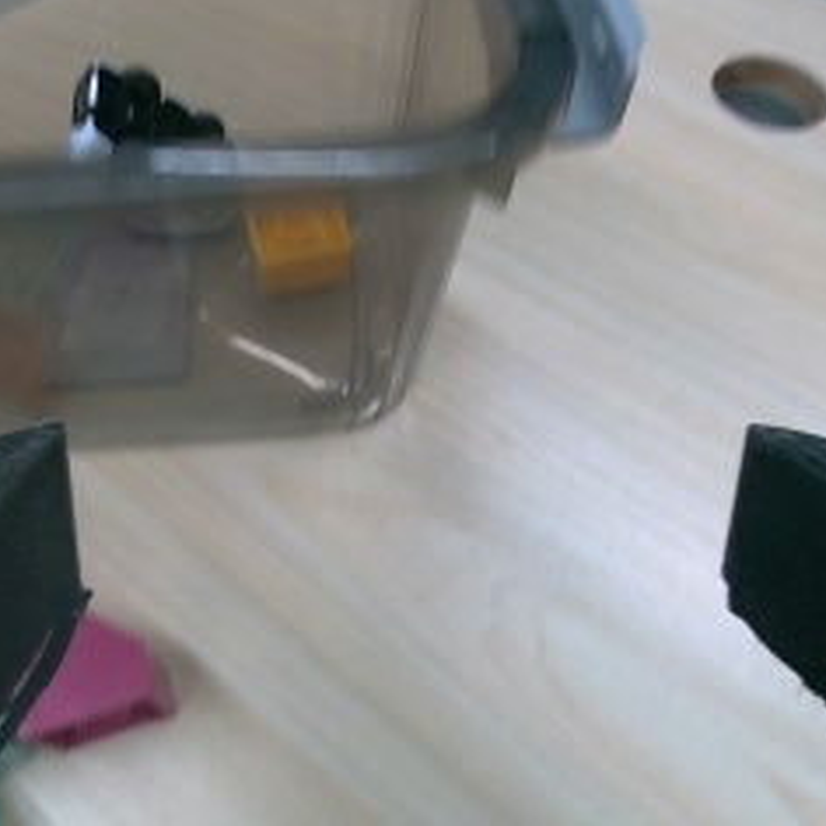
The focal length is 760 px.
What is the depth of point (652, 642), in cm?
21.2
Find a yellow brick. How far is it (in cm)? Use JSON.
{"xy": [295, 236], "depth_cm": 15.5}
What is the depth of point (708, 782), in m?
0.20
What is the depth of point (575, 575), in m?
0.22
